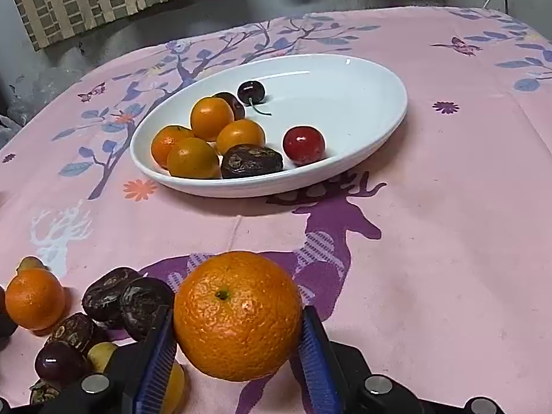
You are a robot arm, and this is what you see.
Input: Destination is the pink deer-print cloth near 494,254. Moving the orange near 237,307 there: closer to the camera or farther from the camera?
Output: farther
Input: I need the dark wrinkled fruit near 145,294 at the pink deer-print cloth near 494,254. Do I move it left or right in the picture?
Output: right
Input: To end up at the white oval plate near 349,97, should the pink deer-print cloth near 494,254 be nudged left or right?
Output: left
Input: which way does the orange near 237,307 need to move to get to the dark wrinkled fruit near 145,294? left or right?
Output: left
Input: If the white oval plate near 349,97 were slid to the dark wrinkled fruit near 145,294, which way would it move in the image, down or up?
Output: down
